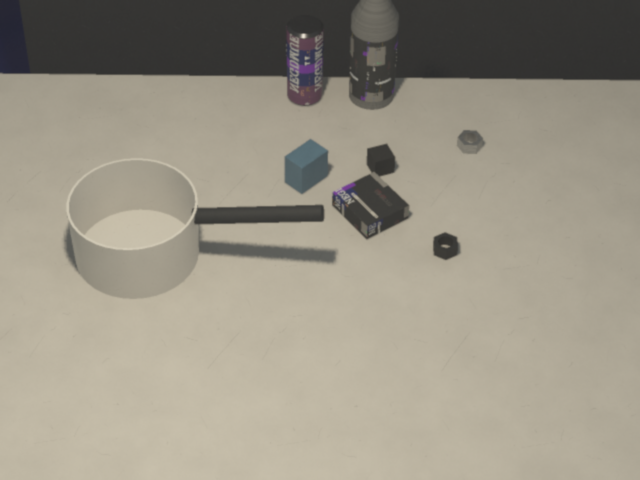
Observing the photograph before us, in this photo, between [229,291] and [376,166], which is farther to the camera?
[376,166]

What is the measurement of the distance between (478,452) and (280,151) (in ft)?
1.918

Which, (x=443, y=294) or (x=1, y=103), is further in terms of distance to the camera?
(x=1, y=103)

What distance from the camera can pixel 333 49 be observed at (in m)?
2.713

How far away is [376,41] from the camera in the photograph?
219.8 cm

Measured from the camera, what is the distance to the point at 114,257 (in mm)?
1965

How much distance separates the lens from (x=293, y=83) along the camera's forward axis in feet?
7.434

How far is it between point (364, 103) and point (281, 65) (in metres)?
0.486

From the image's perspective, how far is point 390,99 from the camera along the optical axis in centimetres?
229.5

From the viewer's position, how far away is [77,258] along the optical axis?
6.659 feet

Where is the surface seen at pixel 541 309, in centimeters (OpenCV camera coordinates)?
(28.9, 9.1, 201.9)

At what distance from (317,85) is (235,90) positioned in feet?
0.430

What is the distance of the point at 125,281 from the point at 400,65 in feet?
2.998

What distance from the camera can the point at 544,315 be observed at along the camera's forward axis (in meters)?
2.011

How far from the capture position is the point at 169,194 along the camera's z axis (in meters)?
2.097

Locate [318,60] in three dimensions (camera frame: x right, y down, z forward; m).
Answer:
(-0.002, -0.260, 2.239)
